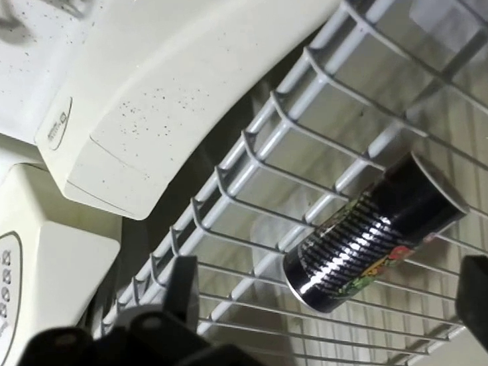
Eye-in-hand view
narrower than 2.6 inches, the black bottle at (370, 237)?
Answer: yep
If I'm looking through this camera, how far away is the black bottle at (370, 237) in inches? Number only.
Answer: 9.1
